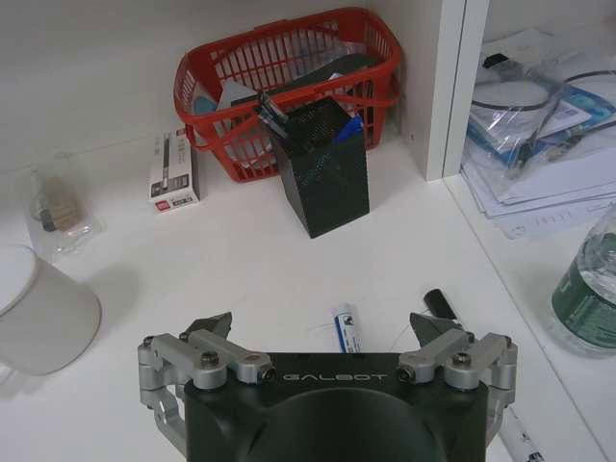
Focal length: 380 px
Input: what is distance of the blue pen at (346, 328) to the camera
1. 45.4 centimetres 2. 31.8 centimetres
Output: 2
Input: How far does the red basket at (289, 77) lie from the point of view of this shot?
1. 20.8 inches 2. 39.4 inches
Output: 1
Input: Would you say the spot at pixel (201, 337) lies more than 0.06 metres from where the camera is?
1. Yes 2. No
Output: 1
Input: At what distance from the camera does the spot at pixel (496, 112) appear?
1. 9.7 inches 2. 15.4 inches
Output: 2
